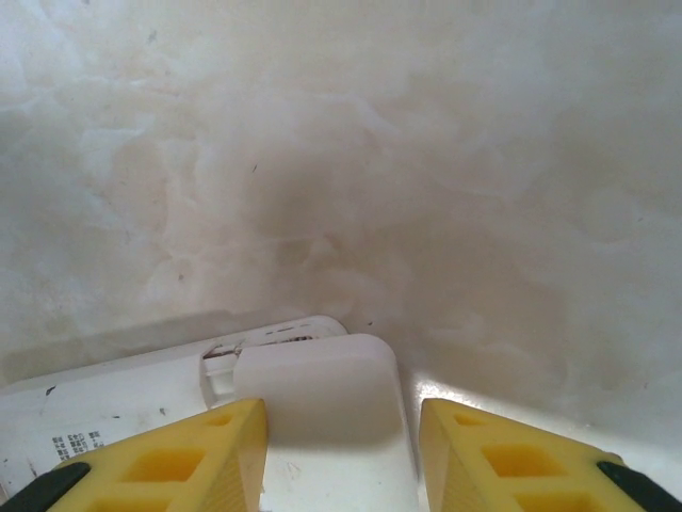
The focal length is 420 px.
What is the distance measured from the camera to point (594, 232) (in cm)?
8.9

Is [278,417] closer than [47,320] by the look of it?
Yes

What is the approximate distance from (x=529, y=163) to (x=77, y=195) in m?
0.124

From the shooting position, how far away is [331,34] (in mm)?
95

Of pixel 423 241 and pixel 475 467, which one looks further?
pixel 423 241

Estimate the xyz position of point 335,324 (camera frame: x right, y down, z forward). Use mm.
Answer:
(-2, 17, 109)

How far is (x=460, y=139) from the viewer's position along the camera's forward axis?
92 millimetres

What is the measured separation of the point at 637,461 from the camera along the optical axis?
97 millimetres

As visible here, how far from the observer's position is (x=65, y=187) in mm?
125

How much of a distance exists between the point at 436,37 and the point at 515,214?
4.2 cm

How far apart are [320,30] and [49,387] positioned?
125 mm

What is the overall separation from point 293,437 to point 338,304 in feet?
0.110

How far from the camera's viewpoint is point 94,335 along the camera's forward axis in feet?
0.441

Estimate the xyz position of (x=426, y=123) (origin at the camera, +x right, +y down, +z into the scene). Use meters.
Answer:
(0.019, -0.031, 0.094)

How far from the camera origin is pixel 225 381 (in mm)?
106

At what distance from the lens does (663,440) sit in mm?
95

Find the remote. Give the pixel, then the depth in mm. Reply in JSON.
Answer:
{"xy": [129, 400], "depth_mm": 112}
